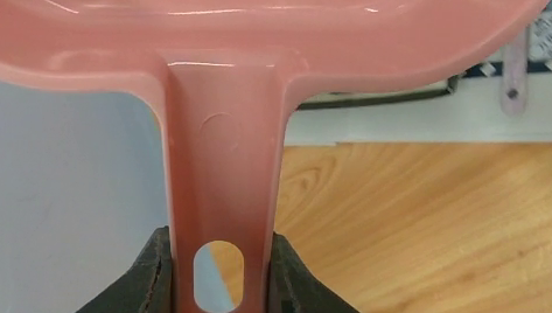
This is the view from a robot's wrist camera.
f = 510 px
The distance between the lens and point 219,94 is 10.5 centimeters.
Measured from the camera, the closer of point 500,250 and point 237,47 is point 237,47.
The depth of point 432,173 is 36.3 centimeters.
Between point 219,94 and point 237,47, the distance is 1.1 centimeters.
